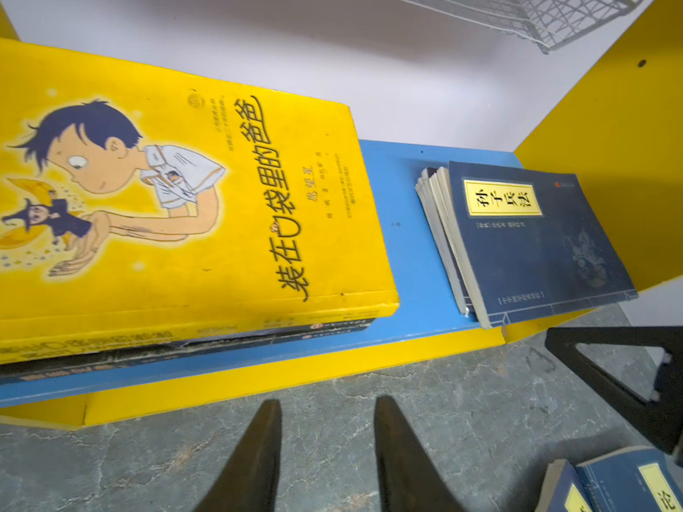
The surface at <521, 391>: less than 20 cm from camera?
No.
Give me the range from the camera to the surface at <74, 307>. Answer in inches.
4.3 in, roughly.
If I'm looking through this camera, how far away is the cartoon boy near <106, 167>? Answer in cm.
Somewhere near 13.4 cm.
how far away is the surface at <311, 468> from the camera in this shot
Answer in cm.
It's about 27.8 cm away.
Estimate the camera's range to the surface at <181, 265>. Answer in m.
0.130 m or so.
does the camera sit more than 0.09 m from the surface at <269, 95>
Yes.
